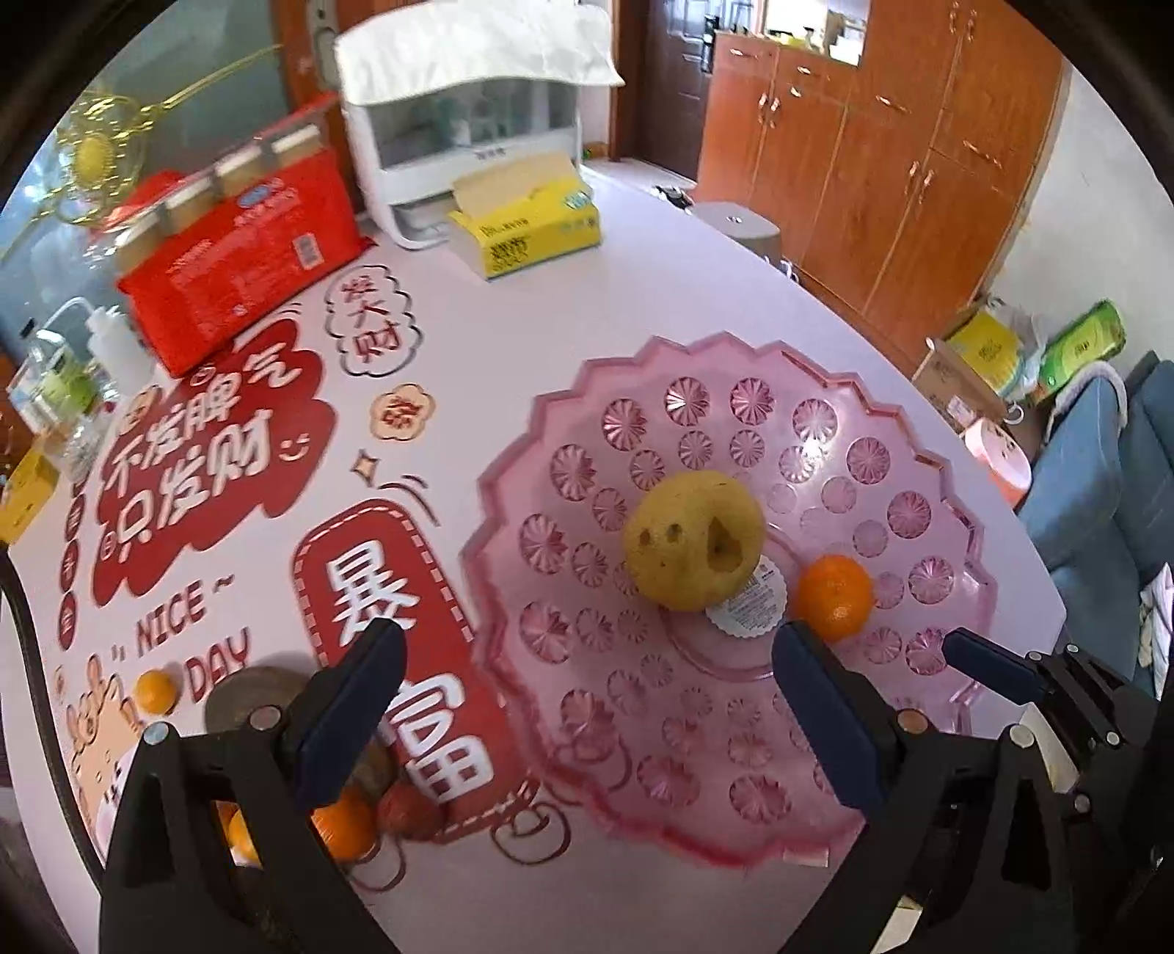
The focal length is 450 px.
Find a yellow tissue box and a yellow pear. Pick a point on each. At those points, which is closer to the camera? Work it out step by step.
Yellow tissue box: pixel (528, 220), depth ~ 36.9 cm
Yellow pear: pixel (693, 539), depth ~ 19.4 cm
Depths: 19.4 < 36.9
Closer: yellow pear
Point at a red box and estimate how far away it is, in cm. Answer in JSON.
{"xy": [243, 241], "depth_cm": 31.1}
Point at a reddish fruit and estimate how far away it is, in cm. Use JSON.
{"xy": [412, 810], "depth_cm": 16.1}
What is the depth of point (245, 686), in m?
0.180
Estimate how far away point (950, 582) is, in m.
0.188
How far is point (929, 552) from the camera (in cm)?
20.5
